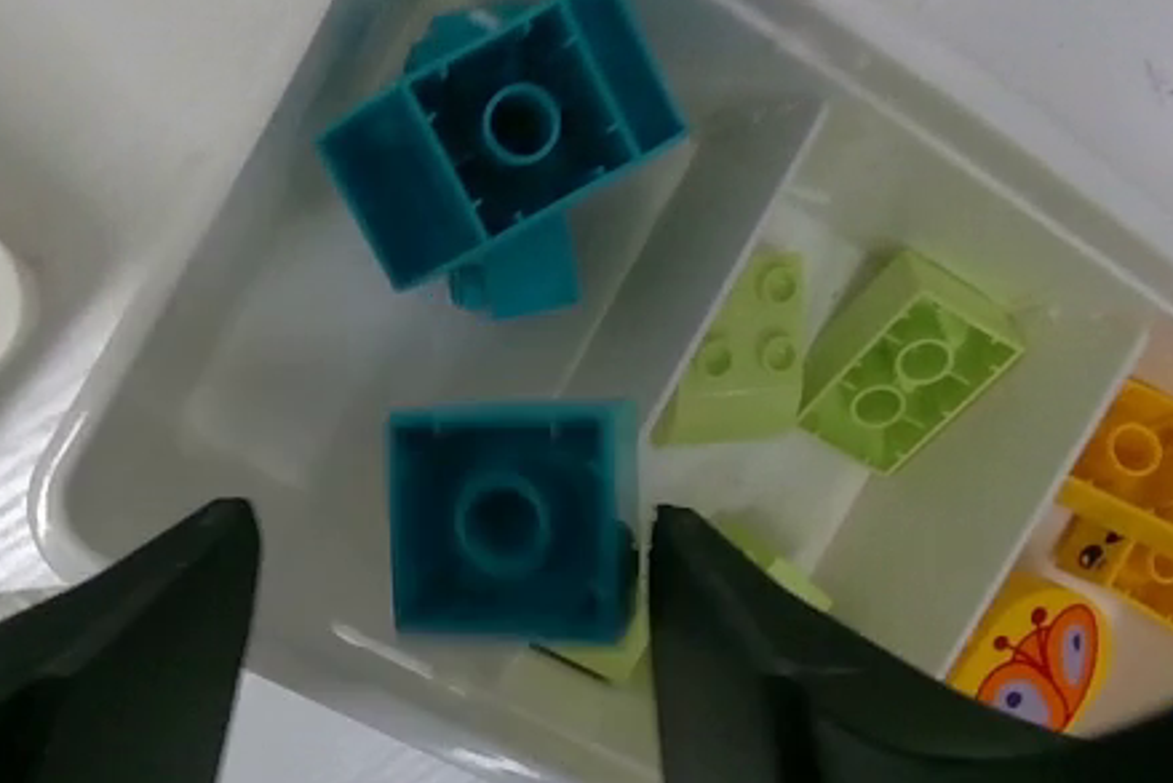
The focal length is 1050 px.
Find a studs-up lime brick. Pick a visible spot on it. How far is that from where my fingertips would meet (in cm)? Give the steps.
Where the fingertips would meet: at (432, 528), depth ~ 14.9 cm
Studs-up lime brick: at (917, 346), depth ~ 24.5 cm
Forward = object depth - fingertip depth = 24.5 - 14.9 = 9.6 cm
Right of the fingertips ~ 11.0 cm
Down from the fingertips ~ -3.2 cm
Distance = sqrt(forward**2 + right**2 + down**2) = sqrt(9.6**2 + 11.0**2 + (-3.2)**2) = 14.9 cm
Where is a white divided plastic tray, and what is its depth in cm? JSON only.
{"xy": [853, 145], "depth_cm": 20.3}
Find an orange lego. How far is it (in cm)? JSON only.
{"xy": [1155, 474], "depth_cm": 26.2}
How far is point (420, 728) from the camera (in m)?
0.197
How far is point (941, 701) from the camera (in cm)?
8.0
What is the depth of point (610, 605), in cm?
14.2
